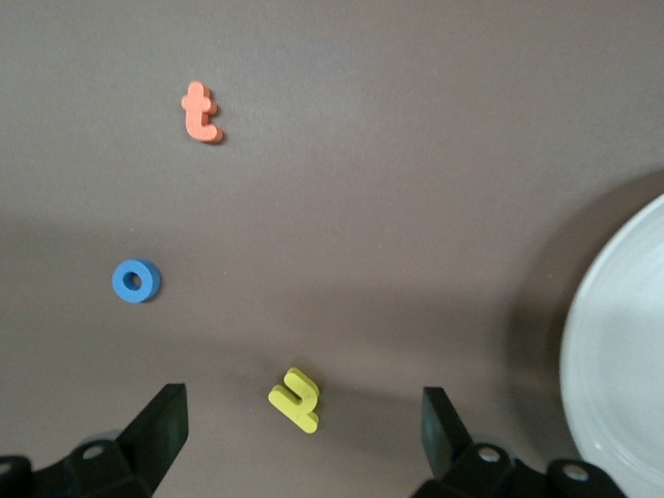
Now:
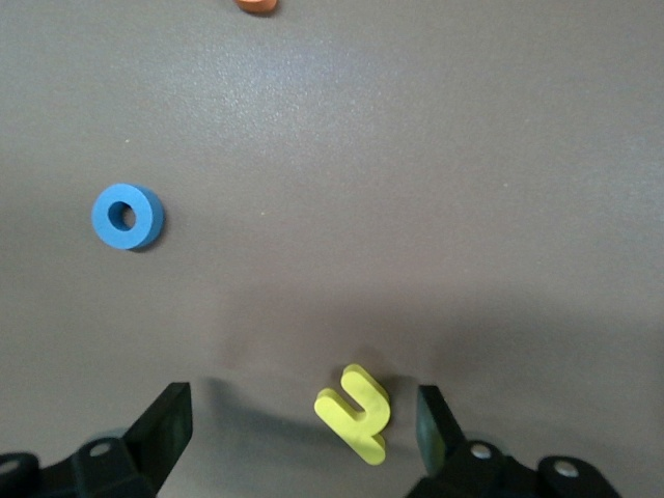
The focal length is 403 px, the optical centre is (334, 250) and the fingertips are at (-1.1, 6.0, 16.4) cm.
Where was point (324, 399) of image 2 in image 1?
[274, 392]
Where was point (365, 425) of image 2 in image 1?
[302, 408]
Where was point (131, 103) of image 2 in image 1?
[131, 205]
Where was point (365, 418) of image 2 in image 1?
[302, 403]
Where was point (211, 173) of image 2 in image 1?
[190, 249]
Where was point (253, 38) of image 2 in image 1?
[210, 160]
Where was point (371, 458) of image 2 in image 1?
[308, 428]
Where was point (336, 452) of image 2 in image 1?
[286, 427]
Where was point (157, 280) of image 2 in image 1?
[158, 321]
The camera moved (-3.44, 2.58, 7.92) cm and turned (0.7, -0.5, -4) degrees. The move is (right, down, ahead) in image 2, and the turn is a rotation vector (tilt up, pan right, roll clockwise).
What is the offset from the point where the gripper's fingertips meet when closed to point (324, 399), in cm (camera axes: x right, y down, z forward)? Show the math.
In image 1: (274, 392)
Lens distortion: small
Without the rotation = (274, 392) rotated by (-0.7, 0.5, 4) degrees = (267, 393)
Parallax in x = 267 - 324 = -57 px
Pixels from centre = 267 - 334 = -67 px
Depth = (focal length * move right - pixels from centre * move ahead) / parallax = (403 * (-3.44) - (-67) * 7.92) / (-57) = (-1386.32 - (-530.64)) / (-57) = -855.68 / (-57) = 15.0 cm
Right of the camera = (x - centre x) * depth / focal length = (324 - 334) * 15.0 / 403 = -0.4 cm
Down from the camera = (y - centre y) * depth / focal length = (399 - 250) * 15.0 / 403 = 5.5 cm
From the fingertips = (right, down, depth) - fingertips = (-0.4, 5.5, 15.0) - (-1.1, 6.0, 16.4) = (0.7, -0.5, -1.4) cm
Between the fingers? yes
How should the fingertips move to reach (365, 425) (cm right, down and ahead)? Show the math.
In image 1: (302, 408)
Lens distortion: small
Without the rotation = (302, 408) rotated by (-0.7, 0.5, 4) degrees = (294, 411)
Parallax in x = 294 - 365 = -71 px
Pixels from centre = 294 - 334 = -40 px
Depth = (focal length * move right - pixels from centre * move ahead) / parallax = (403 * (-3.44) - (-40) * 7.92) / (-71) = (-1386.32 - (-316.8)) / (-71) = -1069.52 / (-71) = 15.1 cm
Right of the camera = (x - centre x) * depth / focal length = (365 - 334) * 15.1 / 403 = 1.2 cm
Down from the camera = (y - centre y) * depth / focal length = (425 - 250) * 15.1 / 403 = 6.6 cm
From the fingertips = (right, down, depth) - fingertips = (1.2, 6.6, 15.1) - (-1.1, 6.0, 16.4) = (2.3, 0.6, -1.3) cm
Between the fingers? maybe
